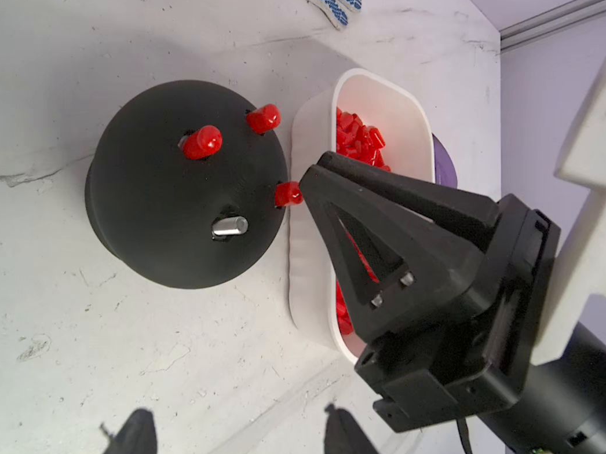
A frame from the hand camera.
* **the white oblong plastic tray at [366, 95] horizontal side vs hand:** right
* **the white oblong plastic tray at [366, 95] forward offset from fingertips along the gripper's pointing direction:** 341 millimetres
